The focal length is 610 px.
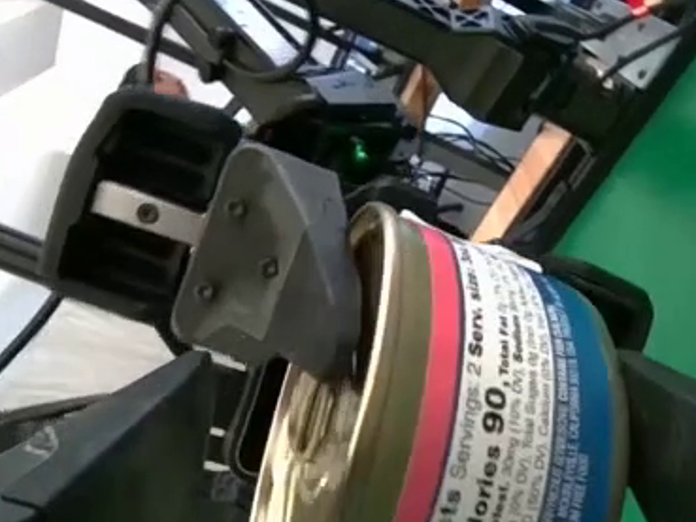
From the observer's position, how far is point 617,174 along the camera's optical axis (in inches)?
20.69

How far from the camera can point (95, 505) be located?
0.219 feet

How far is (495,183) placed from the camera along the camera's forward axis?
171.2 centimetres

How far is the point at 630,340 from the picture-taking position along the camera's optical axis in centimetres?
20.3

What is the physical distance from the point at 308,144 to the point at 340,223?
15.6cm

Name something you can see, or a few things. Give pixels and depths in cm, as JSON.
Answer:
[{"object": "lid", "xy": [331, 406], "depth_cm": 11.0}, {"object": "tin", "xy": [498, 436], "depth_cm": 8.5}]

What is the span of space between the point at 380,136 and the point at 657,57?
0.314 meters

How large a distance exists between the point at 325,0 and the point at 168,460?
443mm

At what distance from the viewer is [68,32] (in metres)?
3.954

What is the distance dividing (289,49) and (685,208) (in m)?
0.290

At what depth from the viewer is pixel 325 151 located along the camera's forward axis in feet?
0.971

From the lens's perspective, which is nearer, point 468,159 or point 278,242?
point 278,242

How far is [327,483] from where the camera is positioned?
0.098 metres

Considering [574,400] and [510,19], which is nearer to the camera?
[574,400]

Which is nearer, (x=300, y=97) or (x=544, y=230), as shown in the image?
(x=300, y=97)

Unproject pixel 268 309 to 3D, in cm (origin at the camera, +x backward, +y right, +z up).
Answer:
(-15.2, -1.9, -1.2)

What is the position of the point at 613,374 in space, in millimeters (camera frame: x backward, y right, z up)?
(-94, 41, -18)

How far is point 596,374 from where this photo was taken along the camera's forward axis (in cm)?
9.2
